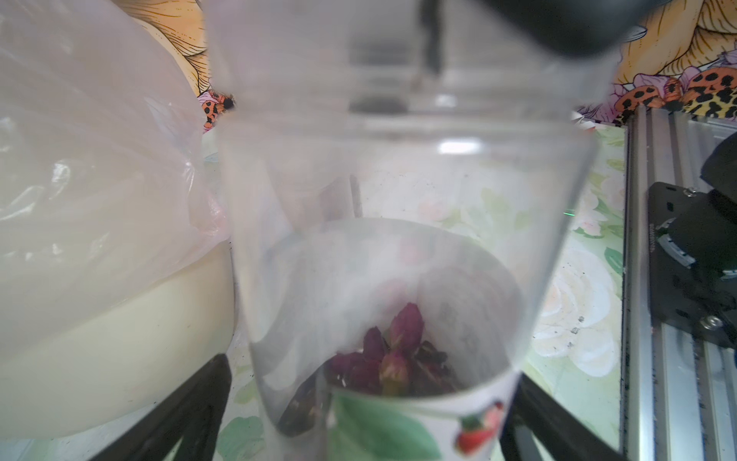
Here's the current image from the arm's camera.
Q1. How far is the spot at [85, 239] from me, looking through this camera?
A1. Depth: 4.3 inches.

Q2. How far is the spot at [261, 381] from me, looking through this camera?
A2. Depth: 10.5 inches.

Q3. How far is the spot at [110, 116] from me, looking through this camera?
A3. Depth: 4.7 inches.

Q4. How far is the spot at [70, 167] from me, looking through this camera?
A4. Depth: 4.0 inches.

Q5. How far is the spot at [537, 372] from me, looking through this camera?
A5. Depth: 9.3 inches.

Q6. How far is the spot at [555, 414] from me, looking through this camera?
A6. Depth: 2.6 inches.

